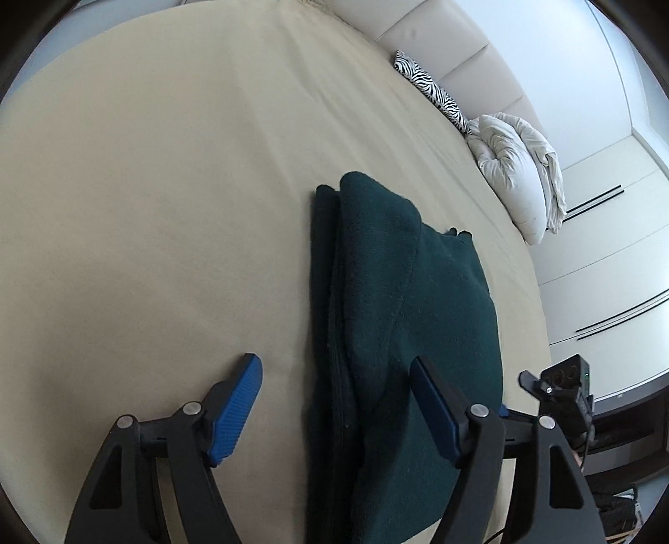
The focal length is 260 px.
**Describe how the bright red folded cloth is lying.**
The folded cloth is dark green, not red, and it lies flat in a neat fold.

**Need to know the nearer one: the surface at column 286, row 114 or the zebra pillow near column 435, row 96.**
the surface at column 286, row 114

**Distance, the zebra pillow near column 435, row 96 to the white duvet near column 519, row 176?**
58.7 cm

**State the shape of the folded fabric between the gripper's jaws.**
Roughly rectangular

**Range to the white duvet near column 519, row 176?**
83.4 cm

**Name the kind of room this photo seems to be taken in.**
It appears to be a bedroom.

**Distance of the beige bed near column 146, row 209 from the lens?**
9.5 cm

